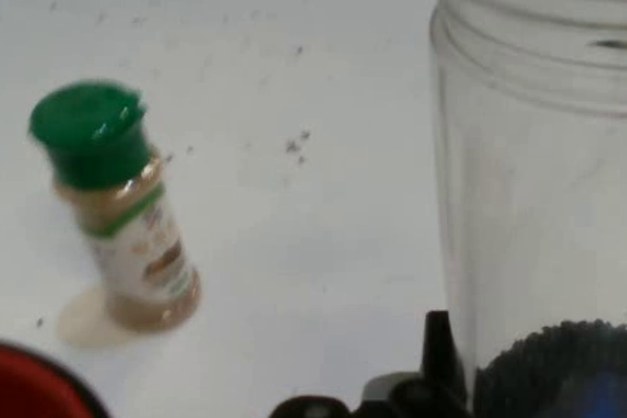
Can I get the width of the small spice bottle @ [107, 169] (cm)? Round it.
3 cm
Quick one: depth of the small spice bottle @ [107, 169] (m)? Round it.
0.30 m
